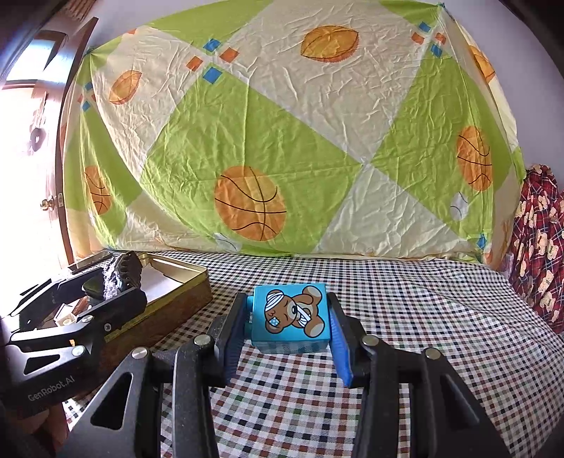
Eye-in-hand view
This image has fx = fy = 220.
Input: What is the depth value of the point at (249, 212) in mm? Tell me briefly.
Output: 441 mm, roughly.
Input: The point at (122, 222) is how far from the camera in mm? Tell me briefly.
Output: About 498 mm.
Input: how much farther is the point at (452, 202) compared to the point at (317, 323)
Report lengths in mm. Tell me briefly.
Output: By about 281 mm.
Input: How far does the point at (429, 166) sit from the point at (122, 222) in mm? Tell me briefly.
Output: The distance is about 799 mm.
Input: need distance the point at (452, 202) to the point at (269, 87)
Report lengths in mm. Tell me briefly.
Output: Roughly 471 mm in a straight line.
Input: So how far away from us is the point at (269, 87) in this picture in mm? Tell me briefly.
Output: It's about 362 mm away.
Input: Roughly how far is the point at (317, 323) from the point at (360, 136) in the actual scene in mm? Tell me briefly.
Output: Around 396 mm.
